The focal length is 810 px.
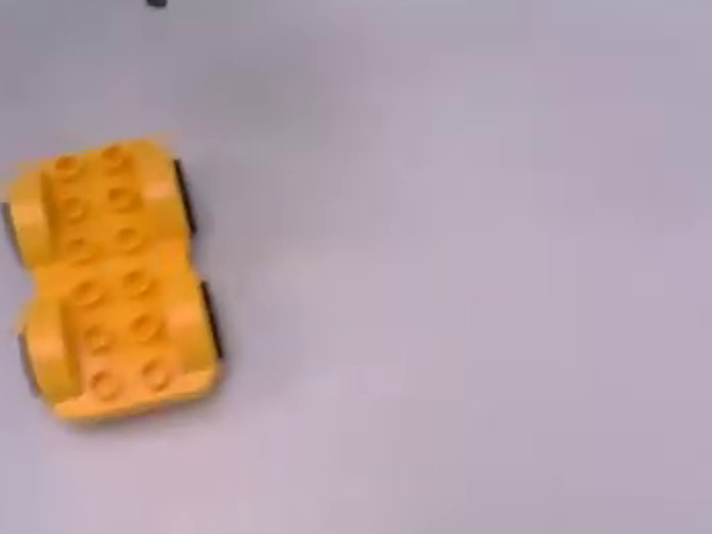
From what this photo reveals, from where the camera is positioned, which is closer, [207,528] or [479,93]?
[207,528]

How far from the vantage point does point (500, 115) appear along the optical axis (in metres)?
0.314

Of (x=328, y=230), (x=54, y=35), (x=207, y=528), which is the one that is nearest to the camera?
(x=207, y=528)

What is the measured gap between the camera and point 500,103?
317mm

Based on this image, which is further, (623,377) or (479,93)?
(479,93)

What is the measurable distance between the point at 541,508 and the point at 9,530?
0.544 ft

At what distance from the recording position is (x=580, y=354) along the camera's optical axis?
27.3 cm

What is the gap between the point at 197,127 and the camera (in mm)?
303

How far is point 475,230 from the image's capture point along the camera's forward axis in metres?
0.292

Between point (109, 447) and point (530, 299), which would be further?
point (530, 299)

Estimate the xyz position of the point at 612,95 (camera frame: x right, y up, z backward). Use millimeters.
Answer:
(96, 64, -322)

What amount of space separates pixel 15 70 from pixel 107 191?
89 mm

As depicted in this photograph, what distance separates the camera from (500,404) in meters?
0.264

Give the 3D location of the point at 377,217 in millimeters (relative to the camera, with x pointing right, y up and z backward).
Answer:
(7, 17, -291)

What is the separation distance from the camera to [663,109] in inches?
12.62

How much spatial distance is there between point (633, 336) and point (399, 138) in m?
0.108

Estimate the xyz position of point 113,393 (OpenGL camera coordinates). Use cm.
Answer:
(-7.3, -3.8, -23.3)

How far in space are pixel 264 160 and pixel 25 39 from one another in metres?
0.112

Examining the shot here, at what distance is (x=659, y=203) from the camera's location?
30.2cm

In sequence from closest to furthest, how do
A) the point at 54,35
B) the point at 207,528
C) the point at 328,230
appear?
the point at 207,528 < the point at 328,230 < the point at 54,35

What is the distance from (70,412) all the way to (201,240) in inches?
3.12

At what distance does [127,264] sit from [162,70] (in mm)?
97

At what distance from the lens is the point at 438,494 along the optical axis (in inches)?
9.81
